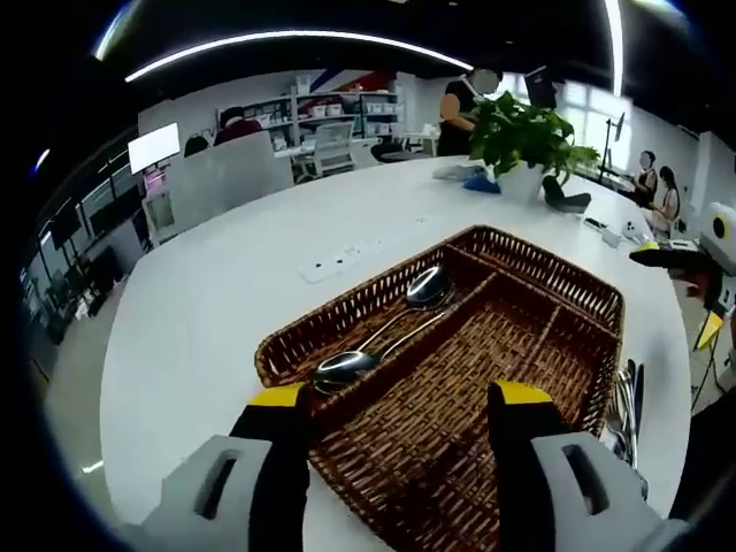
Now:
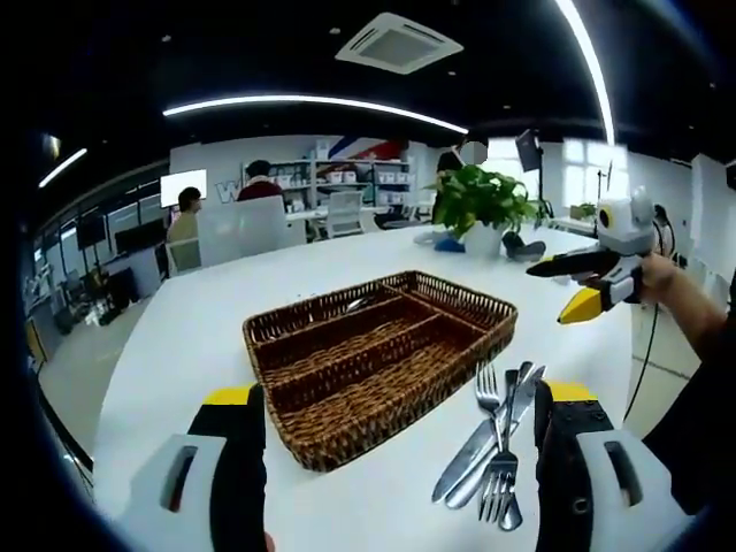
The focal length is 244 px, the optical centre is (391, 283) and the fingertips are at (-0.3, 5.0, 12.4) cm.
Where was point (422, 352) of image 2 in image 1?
[540, 362]
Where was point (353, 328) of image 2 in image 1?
[440, 333]
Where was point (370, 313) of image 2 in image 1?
[464, 307]
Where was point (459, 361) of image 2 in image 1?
[604, 384]
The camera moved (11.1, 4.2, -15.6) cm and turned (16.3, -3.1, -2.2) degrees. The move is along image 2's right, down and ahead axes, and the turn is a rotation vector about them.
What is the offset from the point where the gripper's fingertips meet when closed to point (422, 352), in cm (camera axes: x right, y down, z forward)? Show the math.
In image 1: (540, 362)
Lens distortion: too large to triangulate
Depth ≈ 31.8 cm
Right of the camera ≈ 4.2 cm
Down from the camera ≈ 9.4 cm
Offset = (right, down, depth) - fingertips = (4.2, 9.4, 31.8) - (-0.3, 5.0, 12.4) = (4.5, 4.4, 19.4) cm
If I closed now, would that point be between the fingertips? no
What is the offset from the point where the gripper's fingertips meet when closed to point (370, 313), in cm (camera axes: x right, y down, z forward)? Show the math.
In image 1: (464, 307)
Lens distortion: small
Without the rotation = (464, 307) rotated by (-16.3, 3.1, 2.2) degrees = (482, 386)
Shift in x = 482 - 370 = 112 px
Pixels from centre = 482 - 391 = 91 px
Depth = (focal length · move right - pixels from centre · move ahead) / shift = (244 · 11.1 - 91 · (-15.6)) / 112 = (2708.4 - (-1419.6)) / 112 = 4128 / 112 = 36.9 cm
Right of the camera = (x - centre x) · depth / focal length = (370 - 391) · 36.9 / 244 = -3.2 cm
Down from the camera = (y - centre y) · depth / focal length = (313 - 283) · 36.9 / 244 = 4.5 cm
Offset = (right, down, depth) - fingertips = (-3.2, 4.5, 36.9) - (-0.3, 5.0, 12.4) = (-2.9, -0.5, 24.5) cm
If I closed now, would that point be between the fingertips? no
